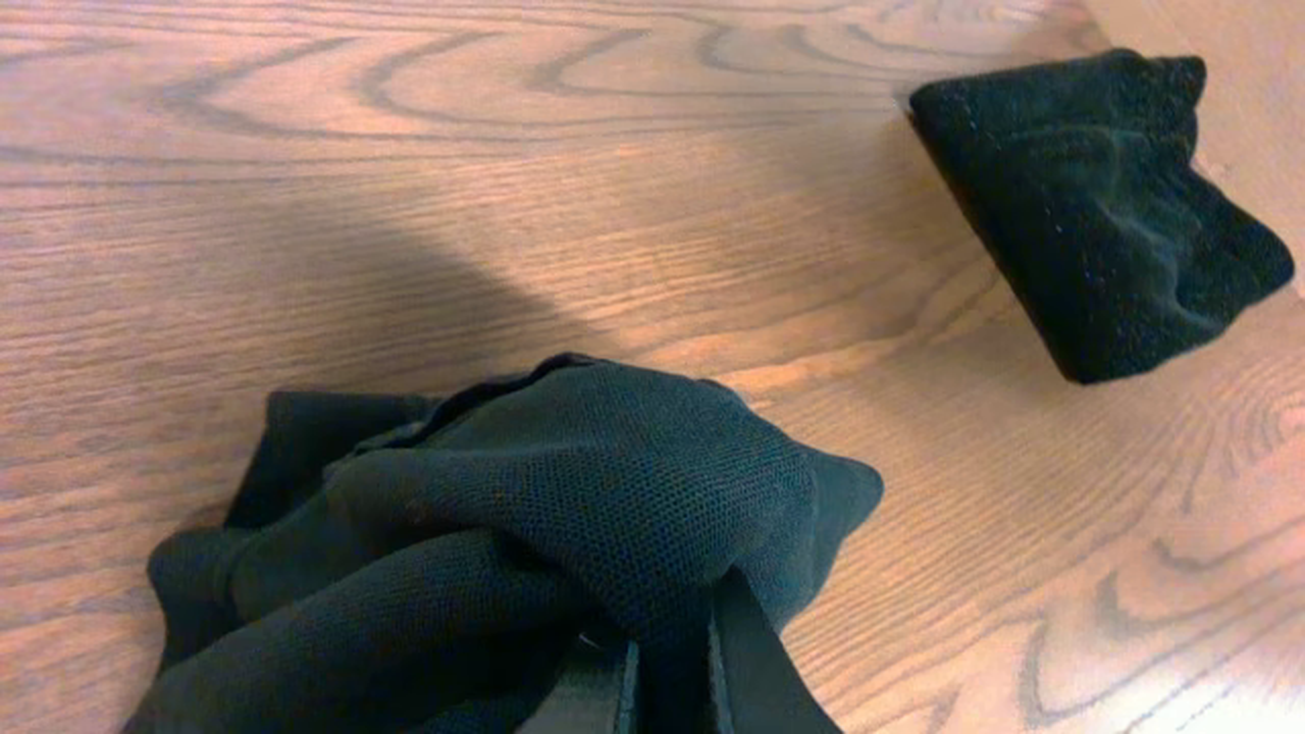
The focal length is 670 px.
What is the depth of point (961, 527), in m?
0.400
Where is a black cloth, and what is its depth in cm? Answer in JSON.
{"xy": [555, 500], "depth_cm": 9.1}
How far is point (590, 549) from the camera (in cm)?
8.6
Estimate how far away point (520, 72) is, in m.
0.419
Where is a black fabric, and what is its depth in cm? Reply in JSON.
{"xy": [1134, 257], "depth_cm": 46.3}
